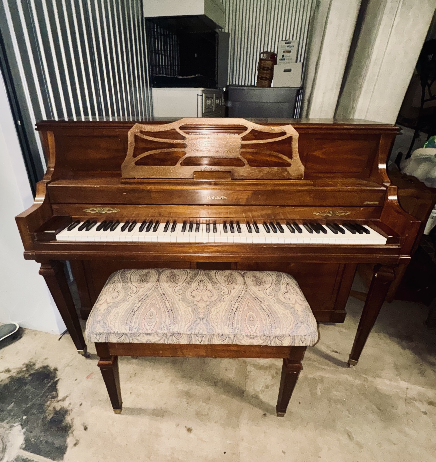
Prompt: distance camera the black wire dog crate seen at (186,53)
(in centimeters) Number only.
Response: 253

Prompt: When you look at this picture and think about how far things are from the camera, which would you say is nearer, the piano top lid seen at (260,121) or the cardboard box seen at (287,75)?
Response: piano top lid

Prompt: Which one is closer up, the piano keyboard seen at (222,233) or the gray storage bin seen at (262,101)?
Response: piano keyboard

Prompt: Assess if the wicker basket seen at (266,69) is at a larger distance from the camera than the point at (309,385). Reply YES or NO.
Response: YES

Prompt: I need to know: is the point at (140,290) over 300 centimetres from the camera? Reply YES or NO.
Response: NO

Prompt: For the log: distance between the cardboard box seen at (287,75) and the black wire dog crate seen at (186,53)? (in centimeters) Number only.
Response: 78

Prompt: Is the separation between the point at (213,380) and the camera under 70 centimetres? Reply YES or NO.
Response: NO

